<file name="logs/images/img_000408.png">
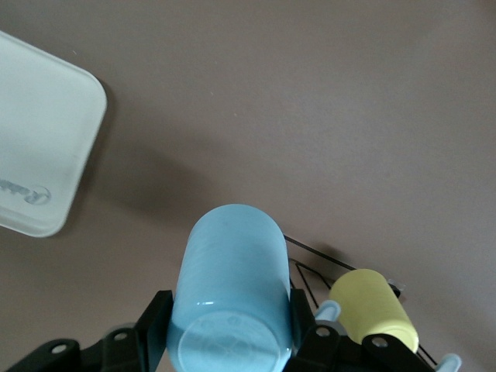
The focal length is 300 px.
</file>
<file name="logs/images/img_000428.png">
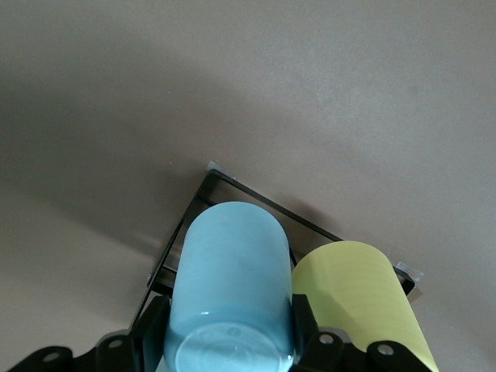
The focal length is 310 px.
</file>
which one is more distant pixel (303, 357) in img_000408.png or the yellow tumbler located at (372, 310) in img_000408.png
yellow tumbler located at (372, 310) in img_000408.png
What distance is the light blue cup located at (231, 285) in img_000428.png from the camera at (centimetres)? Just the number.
12.9
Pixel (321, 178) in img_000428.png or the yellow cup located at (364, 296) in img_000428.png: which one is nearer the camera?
yellow cup located at (364, 296) in img_000428.png
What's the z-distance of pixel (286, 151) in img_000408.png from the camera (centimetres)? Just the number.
39.7
